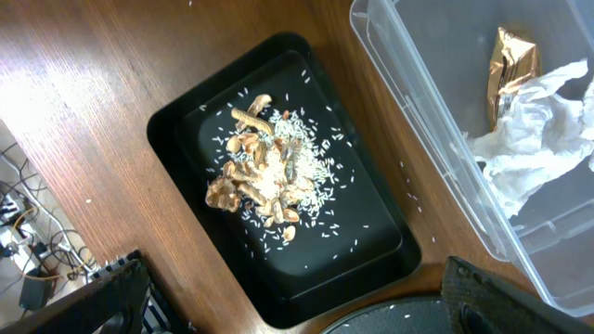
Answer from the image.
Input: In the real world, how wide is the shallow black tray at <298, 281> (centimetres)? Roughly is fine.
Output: 19cm
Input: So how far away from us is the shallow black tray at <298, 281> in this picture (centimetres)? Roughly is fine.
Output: 36cm
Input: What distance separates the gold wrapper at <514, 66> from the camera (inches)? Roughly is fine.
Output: 11in
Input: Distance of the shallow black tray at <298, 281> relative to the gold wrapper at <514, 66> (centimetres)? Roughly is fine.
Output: 32cm
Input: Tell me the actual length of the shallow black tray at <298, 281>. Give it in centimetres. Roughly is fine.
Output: 28cm
